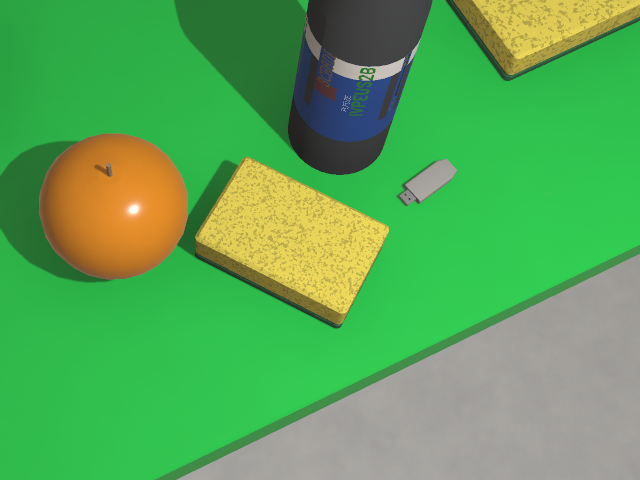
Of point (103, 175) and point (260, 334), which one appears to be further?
point (260, 334)

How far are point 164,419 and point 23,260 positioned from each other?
0.395 feet

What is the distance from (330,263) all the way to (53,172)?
0.154 metres

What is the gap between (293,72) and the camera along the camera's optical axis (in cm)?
64.8

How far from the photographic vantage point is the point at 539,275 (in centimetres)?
60.9

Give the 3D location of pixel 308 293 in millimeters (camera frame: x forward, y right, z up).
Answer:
(559, -6, -29)

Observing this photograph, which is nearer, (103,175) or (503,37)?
(103,175)

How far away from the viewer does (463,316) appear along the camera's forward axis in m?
0.593

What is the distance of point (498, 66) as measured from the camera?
26.03 inches

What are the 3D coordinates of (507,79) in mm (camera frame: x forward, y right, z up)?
(661, 119, 102)

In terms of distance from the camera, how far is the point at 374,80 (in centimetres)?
53.0

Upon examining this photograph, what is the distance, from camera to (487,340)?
1562mm

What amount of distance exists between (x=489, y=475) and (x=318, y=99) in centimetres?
103.4

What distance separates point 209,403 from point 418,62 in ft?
0.845

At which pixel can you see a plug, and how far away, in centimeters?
(428,182), 62.0 centimeters

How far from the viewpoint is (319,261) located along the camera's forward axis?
56.7cm

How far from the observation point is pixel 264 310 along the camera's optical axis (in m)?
0.581

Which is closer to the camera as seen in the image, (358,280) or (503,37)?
(358,280)
